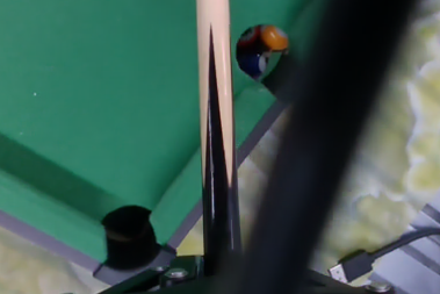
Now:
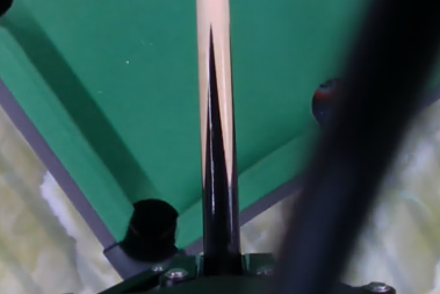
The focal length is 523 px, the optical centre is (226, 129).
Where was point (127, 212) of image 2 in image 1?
[99, 233]
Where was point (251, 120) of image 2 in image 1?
[184, 100]
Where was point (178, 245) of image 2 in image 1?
[160, 242]
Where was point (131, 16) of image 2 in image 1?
[19, 47]
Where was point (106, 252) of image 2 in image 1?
[95, 274]
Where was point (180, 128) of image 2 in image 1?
[118, 134]
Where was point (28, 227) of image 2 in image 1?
[16, 262]
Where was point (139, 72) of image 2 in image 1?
[53, 98]
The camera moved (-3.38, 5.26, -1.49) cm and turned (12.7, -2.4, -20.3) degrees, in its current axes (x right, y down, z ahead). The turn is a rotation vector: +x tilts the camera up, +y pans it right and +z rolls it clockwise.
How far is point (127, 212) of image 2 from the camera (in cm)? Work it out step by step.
Same point in image 1: (99, 233)
Lens distortion: small
Corrected for the turn = (99, 233) rotated by (-12.7, 2.4, 20.3) degrees = (64, 306)
Disparity in y = 306 - 212 = 94 px
Pixels from centre = 306 - 129 = 177 px
Depth = (focal length × move down - pixels from centre × move ahead) / disparity = (523 × 5.26 - 177 × (-1.49)) / 94 = (2750.98 - (-263.73)) / 94 = 3014.71 / 94 = 32.1 cm
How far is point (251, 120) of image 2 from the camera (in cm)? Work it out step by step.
Same point in image 1: (184, 100)
Lens distortion: small
Corrected for the turn = (184, 100) rotated by (-12.7, 2.4, 20.3) degrees = (198, 205)
Disparity in y = 205 - 120 = 85 px
Pixels from centre = 205 - 129 = 76 px
Depth = (focal length × move down - pixels from centre × move ahead) / disparity = (523 × 5.26 - 76 × (-1.49)) / 85 = (2750.98 - (-113.24)) / 85 = 2864.22 / 85 = 33.7 cm
